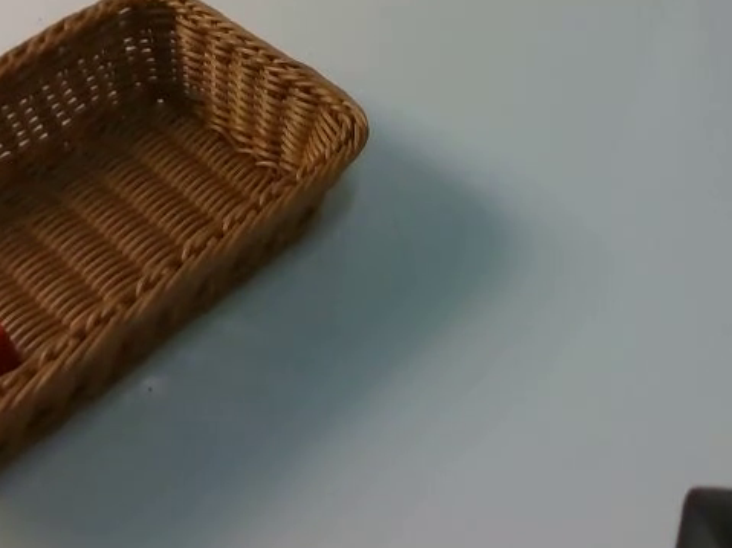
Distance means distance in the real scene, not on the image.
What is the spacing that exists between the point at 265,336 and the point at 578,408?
156 mm

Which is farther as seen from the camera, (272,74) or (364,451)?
(272,74)

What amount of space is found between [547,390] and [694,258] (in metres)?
0.118

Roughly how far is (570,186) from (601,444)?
0.548 feet

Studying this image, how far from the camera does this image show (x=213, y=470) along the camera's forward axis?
41.6 cm

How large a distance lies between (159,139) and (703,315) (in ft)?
1.054

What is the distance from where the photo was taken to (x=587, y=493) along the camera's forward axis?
401mm

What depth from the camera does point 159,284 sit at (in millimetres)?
421

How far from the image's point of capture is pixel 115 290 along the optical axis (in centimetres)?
48.3

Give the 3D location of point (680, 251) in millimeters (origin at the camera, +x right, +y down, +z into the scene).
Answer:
(166, -12, 491)

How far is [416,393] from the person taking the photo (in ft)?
1.438

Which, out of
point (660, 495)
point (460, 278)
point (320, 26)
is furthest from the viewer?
point (320, 26)

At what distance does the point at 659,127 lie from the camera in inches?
21.84

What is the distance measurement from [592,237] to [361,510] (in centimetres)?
20.1

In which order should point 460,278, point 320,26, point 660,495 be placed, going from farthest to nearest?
point 320,26 > point 460,278 > point 660,495

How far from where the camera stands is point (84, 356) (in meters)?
0.397

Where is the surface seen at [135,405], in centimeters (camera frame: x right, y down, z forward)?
(-10.8, 6.2, 44.0)

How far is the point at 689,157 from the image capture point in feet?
1.760

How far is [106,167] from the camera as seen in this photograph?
543 mm

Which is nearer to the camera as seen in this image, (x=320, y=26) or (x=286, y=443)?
(x=286, y=443)

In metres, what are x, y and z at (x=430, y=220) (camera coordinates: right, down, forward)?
(0.035, -0.029, 0.511)

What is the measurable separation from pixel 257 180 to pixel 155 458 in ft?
0.591
